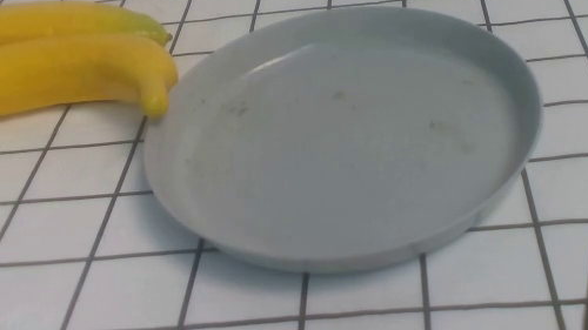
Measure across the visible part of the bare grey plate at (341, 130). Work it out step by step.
Physical size ≈ 18.6 cm
Edge pixels: (144, 168), (541, 112)
Size in the image = √((541 − 144)² + (168 − 112)²) = 401 px
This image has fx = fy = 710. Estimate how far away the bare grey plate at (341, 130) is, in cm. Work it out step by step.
Distance from the camera = focal length × physical size / size in the image = 710 × 18.6 / 401 = 32.9 cm
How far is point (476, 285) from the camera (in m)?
0.282
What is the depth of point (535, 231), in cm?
29.9
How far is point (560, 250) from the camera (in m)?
0.290
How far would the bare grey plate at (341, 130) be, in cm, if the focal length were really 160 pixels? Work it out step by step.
Distance from the camera = focal length × physical size / size in the image = 160 × 18.6 / 401 = 7.4 cm
